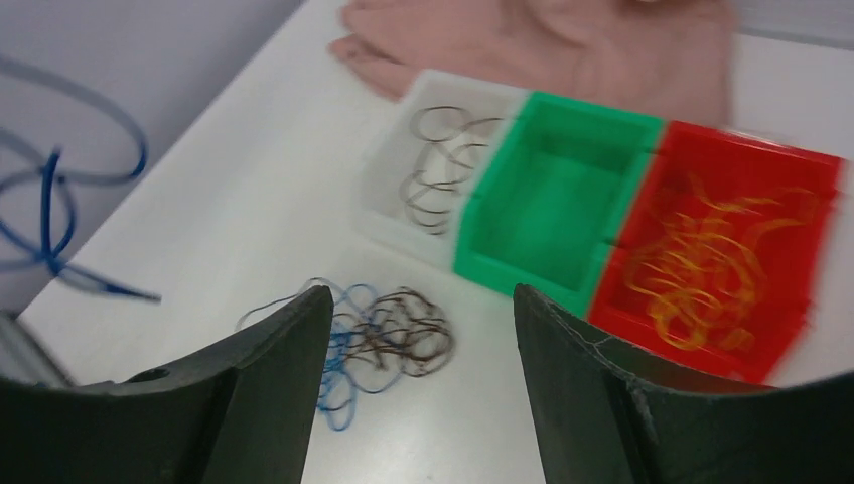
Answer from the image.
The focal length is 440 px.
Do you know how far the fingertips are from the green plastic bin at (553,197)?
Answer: 0.322 meters
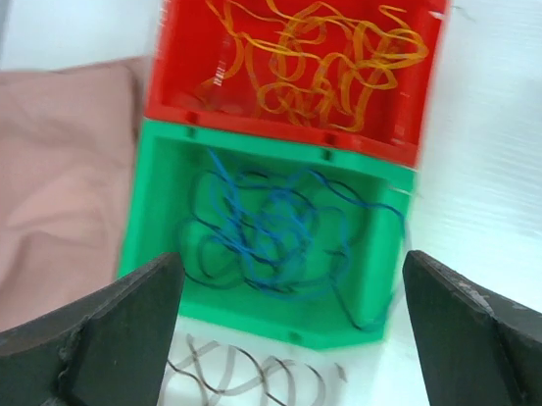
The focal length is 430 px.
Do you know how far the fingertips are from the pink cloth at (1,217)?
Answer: 0.331 meters
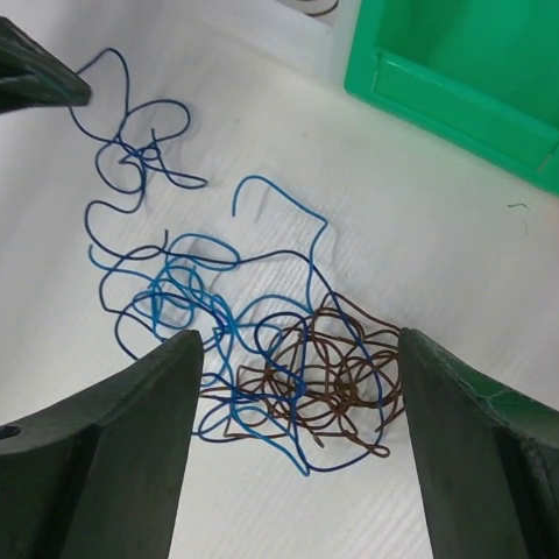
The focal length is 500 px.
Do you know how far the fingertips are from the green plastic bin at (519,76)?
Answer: 0.206 meters
